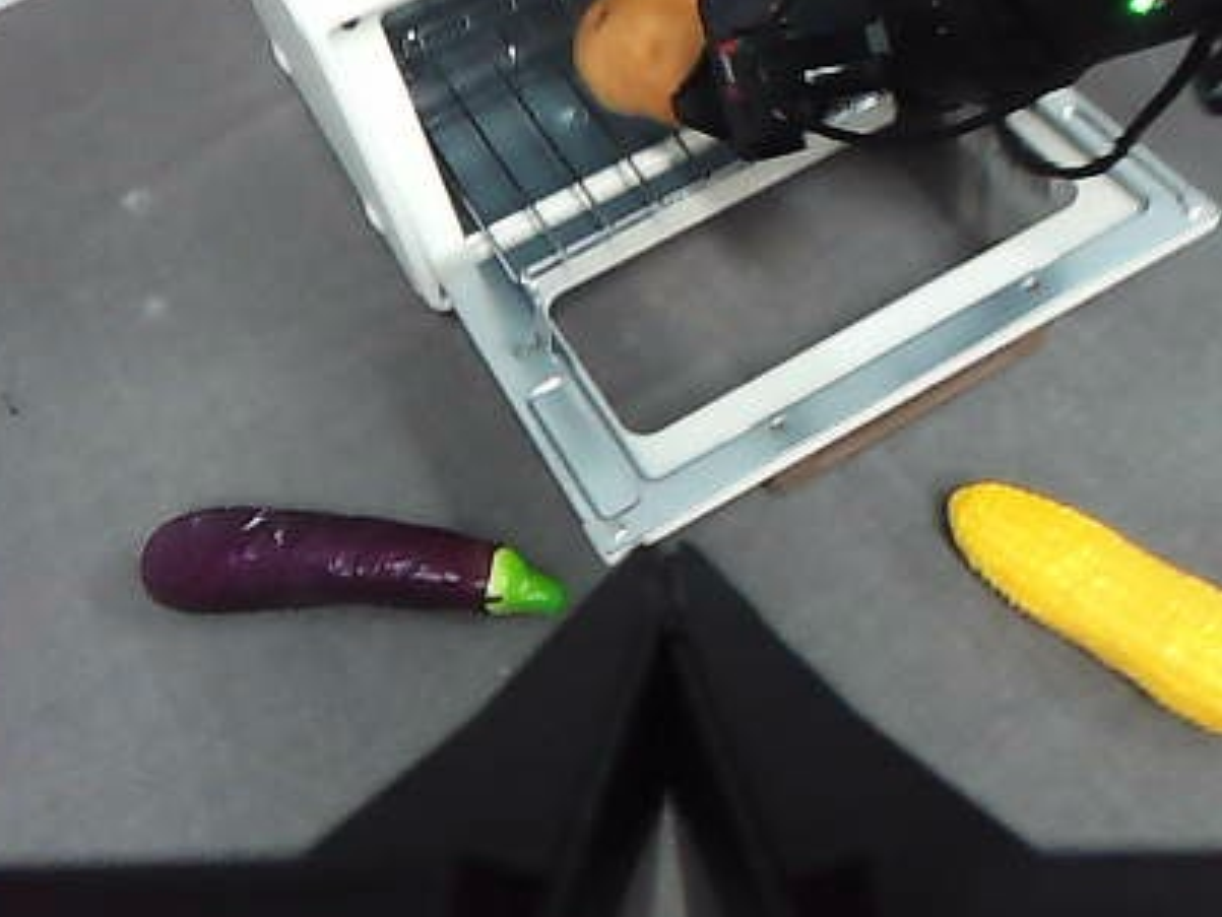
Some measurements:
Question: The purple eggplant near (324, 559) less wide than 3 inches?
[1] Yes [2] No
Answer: [1]

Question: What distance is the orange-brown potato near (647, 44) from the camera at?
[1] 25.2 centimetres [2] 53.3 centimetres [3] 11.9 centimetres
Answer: [2]

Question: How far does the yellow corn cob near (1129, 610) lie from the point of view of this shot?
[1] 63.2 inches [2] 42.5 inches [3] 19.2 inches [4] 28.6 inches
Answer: [3]

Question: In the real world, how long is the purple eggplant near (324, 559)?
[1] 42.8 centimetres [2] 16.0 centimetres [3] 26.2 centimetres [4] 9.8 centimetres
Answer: [2]

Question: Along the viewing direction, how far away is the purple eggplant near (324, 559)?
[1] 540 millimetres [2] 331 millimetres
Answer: [1]

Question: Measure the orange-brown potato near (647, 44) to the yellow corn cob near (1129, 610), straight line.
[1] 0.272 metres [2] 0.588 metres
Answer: [1]

